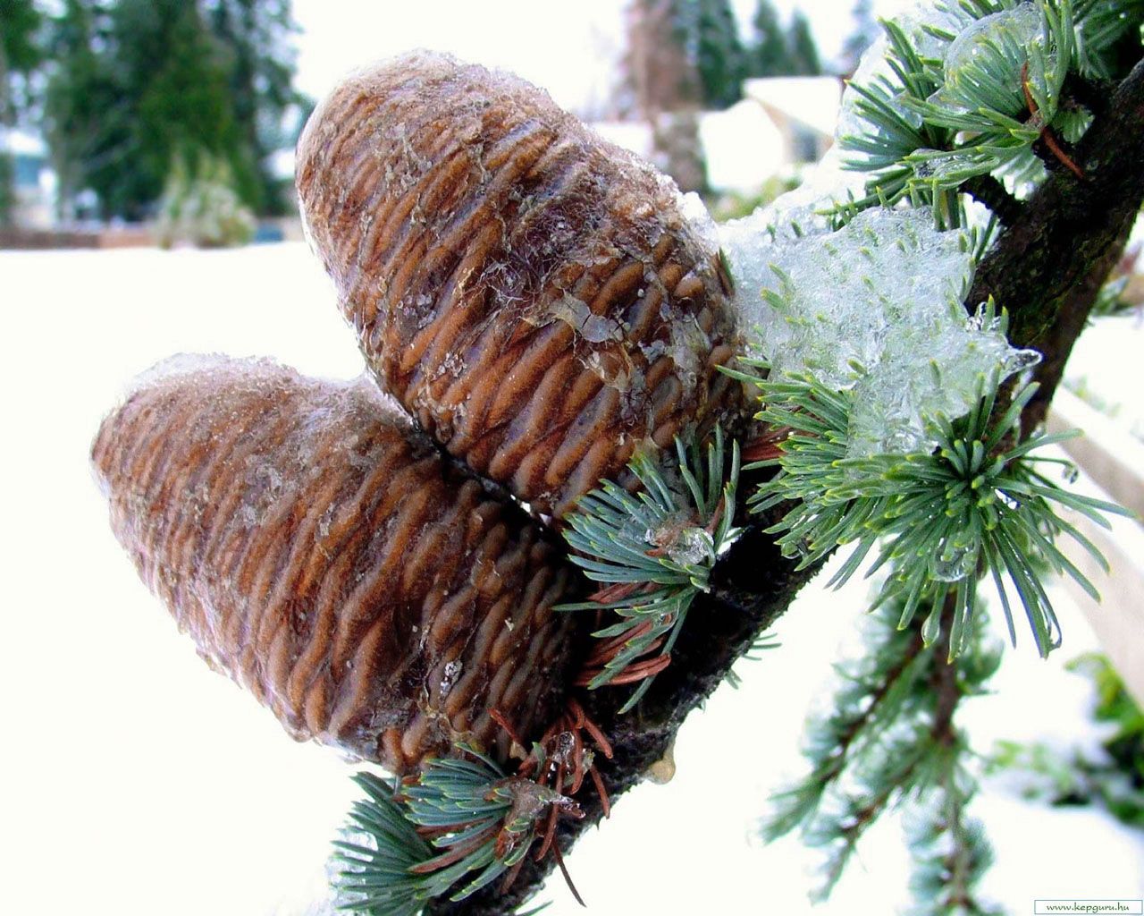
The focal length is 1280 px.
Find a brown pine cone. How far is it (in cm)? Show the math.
Location: (335, 559)
Opposite edges: (119, 408), (555, 714)
Size in pixels = sqrt((555 - 119)^2 + (714 - 408)^2) = 533 px
True size: about 8.0 cm
Depth = focal length * true size / size in pixels = 1280 * 8.0 / 533 = 19.2 cm
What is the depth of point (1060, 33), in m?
0.168
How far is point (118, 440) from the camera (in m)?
0.204
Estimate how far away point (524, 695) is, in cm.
19.7
